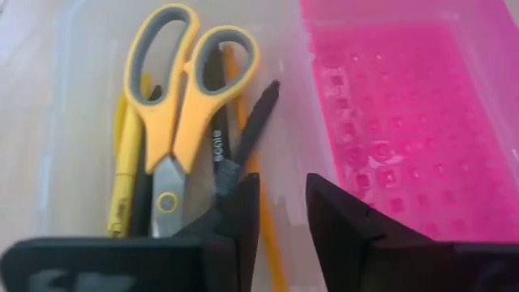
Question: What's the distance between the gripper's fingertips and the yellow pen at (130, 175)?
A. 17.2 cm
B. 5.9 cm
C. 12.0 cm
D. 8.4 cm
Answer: D

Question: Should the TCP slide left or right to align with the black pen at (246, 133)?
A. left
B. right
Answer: A

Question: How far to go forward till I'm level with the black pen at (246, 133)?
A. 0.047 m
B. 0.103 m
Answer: A

